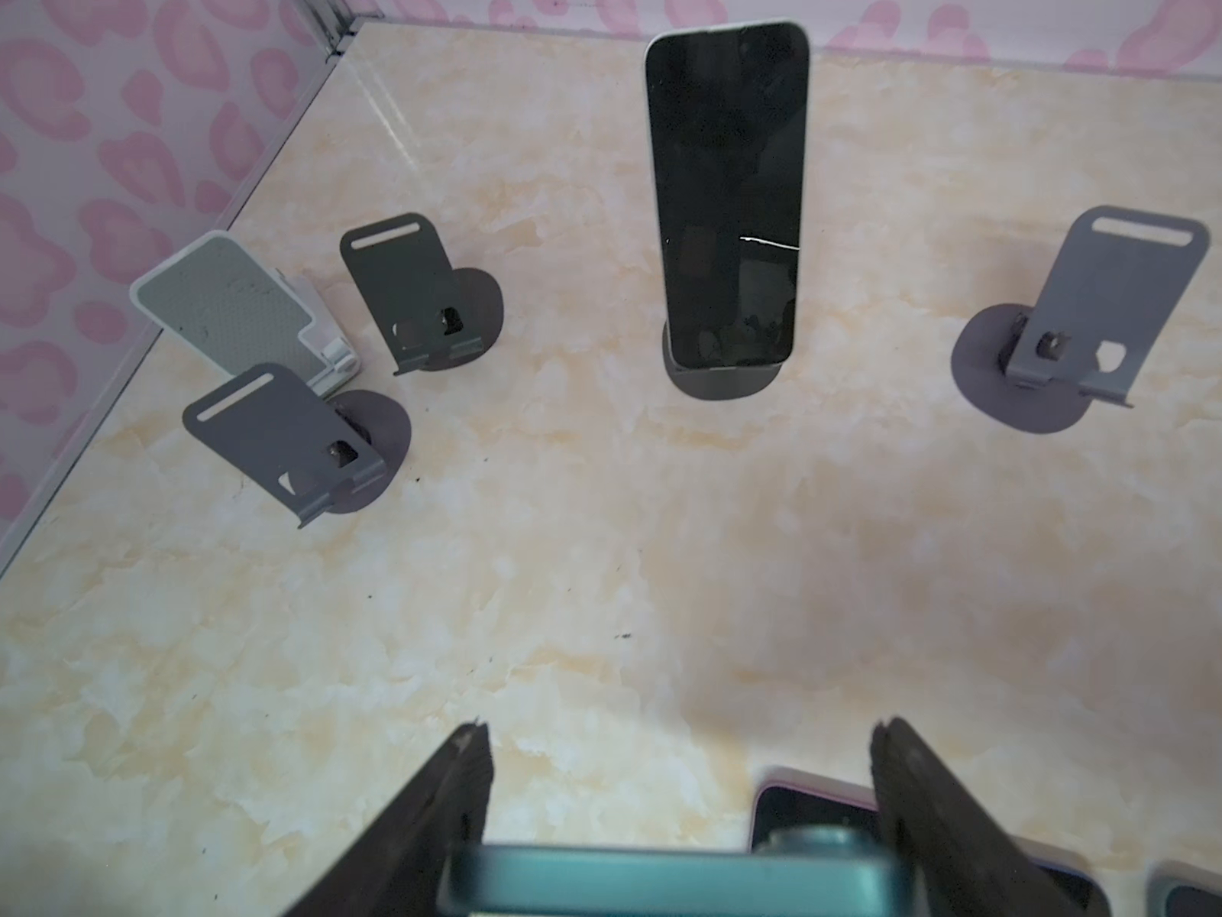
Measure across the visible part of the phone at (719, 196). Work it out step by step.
Real size ≈ 6.8 cm
Endpoints: (657, 200), (801, 192)
Size in the image = √((801 - 657)² + (200 - 192)²) = 144 px
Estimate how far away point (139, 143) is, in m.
0.447
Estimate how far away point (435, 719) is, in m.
0.289
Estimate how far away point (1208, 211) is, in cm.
34.9
